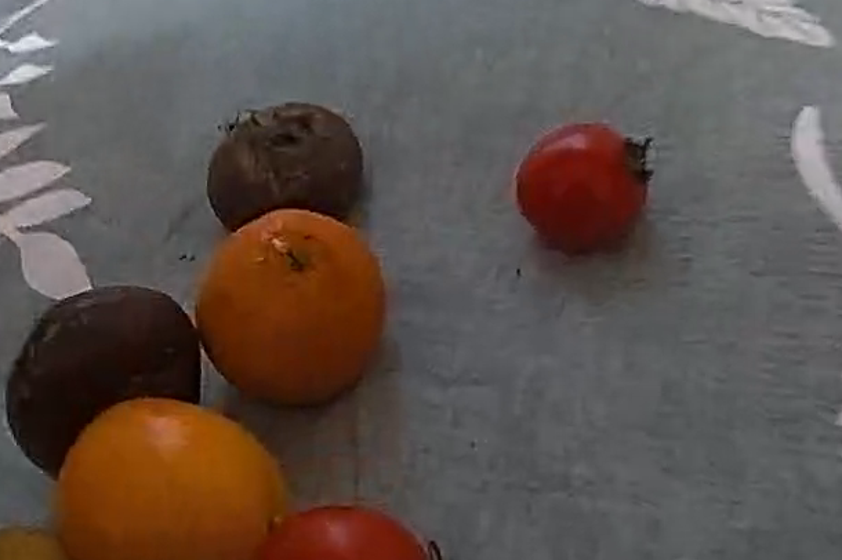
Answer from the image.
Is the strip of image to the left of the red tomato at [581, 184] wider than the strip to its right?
yes
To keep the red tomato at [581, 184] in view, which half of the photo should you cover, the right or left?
left
